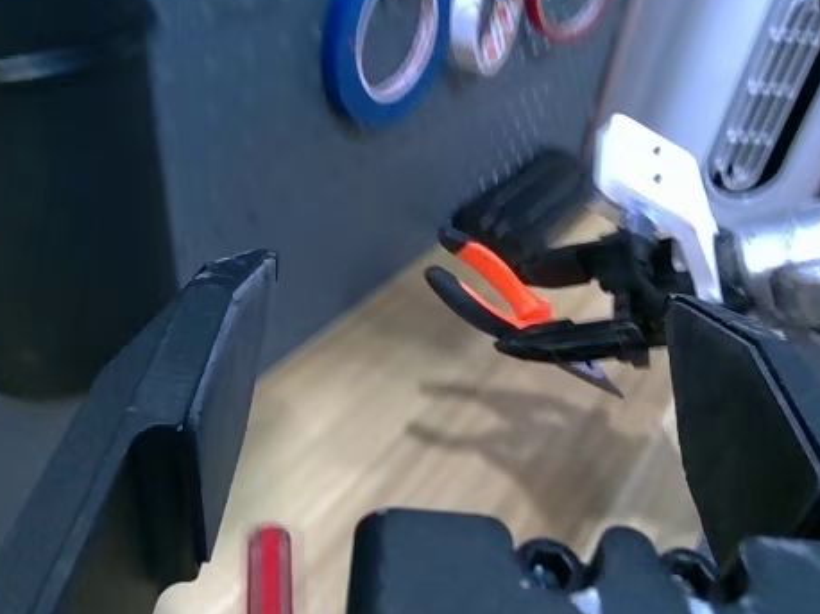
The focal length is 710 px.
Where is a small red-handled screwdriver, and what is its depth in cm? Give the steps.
Pixel: (267, 546)
Edge pixels: (247, 606), (292, 606)
Size in pixels = 292 - 247 = 45 px
Physical size ≈ 2.3 cm
Distance = focal length × physical size / size in pixels = 710 × 2.3 / 45 = 36.3 cm
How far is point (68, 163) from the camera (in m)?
0.172
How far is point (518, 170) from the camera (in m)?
0.664
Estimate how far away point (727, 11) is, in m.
0.868
